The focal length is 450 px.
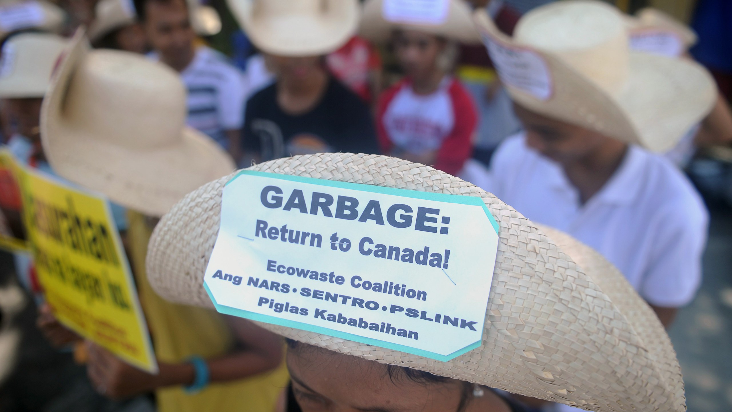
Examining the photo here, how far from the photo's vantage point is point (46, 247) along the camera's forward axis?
1.41m

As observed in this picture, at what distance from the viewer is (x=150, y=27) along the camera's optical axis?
2.93m

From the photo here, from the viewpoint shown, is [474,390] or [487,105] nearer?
[474,390]

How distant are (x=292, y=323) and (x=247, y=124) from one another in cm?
226

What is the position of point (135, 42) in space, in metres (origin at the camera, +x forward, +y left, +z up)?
(3.86, 2.00, 1.42)

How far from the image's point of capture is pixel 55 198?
4.10 ft

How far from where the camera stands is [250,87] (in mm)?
3932

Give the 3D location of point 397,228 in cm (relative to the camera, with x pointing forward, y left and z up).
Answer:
(58, -4, -3)

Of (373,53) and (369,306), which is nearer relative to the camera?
(369,306)

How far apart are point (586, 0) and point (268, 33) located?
70.7 inches

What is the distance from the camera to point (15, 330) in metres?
2.52

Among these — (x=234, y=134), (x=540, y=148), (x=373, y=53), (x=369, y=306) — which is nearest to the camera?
(x=369, y=306)

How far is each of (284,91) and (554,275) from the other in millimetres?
2327

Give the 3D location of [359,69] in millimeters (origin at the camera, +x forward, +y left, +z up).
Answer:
(4047, 56, 1236)

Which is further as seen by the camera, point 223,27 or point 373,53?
point 223,27

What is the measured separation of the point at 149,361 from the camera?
118 cm

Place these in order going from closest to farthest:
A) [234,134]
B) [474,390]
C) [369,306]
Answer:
[369,306] < [474,390] < [234,134]

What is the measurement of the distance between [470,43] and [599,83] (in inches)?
73.0

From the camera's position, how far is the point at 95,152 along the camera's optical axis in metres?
1.43

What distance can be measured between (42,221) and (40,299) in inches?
56.1

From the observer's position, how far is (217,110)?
2992 mm

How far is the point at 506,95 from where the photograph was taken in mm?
3357

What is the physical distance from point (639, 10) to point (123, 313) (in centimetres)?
695
